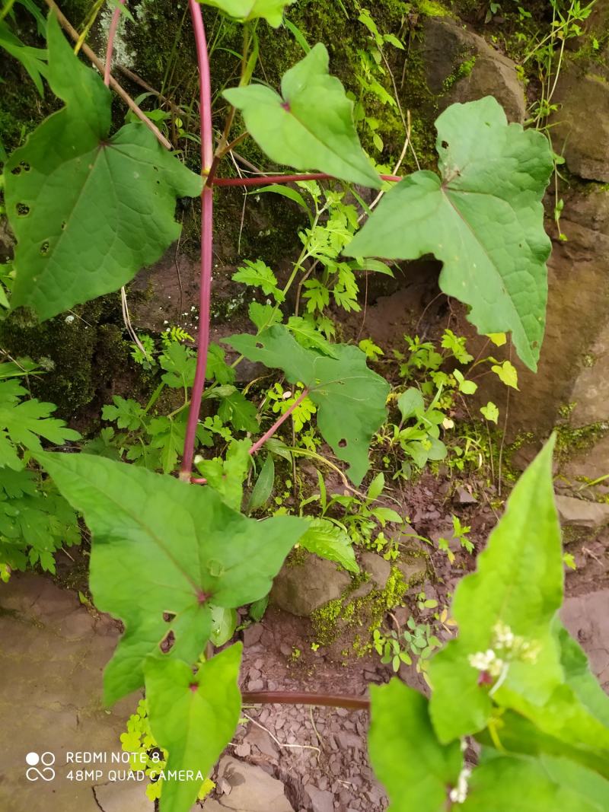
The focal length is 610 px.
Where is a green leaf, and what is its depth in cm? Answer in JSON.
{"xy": [82, 178], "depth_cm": 23.8}
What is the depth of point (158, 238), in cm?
24.8
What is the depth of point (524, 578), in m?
0.172
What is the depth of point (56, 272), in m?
0.232
